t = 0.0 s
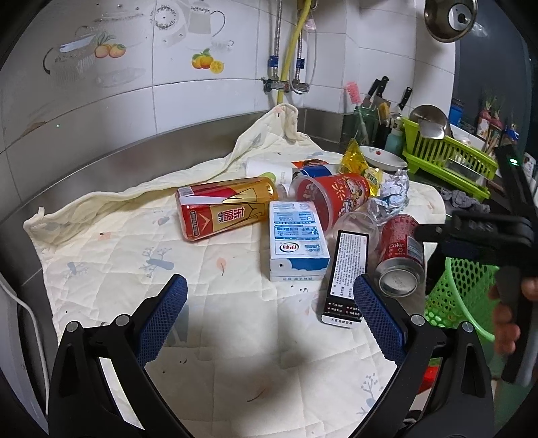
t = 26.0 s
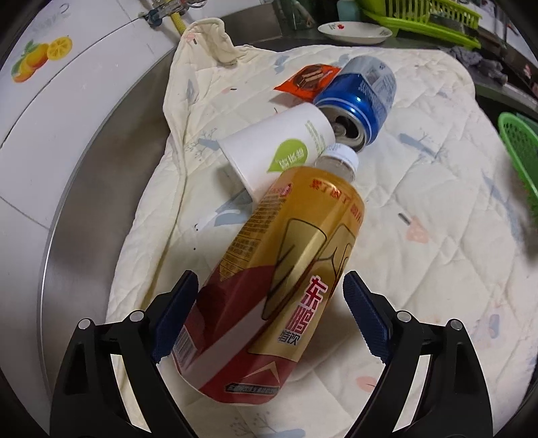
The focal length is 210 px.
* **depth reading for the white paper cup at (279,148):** 14.2 cm
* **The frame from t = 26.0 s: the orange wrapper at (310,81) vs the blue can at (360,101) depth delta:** 7.9 cm
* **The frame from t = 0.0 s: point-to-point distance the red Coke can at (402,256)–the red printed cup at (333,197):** 11.5 cm
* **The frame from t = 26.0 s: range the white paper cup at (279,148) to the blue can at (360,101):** 7.8 cm
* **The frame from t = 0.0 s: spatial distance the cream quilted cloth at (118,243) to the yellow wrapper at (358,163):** 40.6 cm
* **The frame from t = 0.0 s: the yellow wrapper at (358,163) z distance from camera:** 31.1 cm
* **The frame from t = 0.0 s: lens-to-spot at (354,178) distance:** 29.6 cm
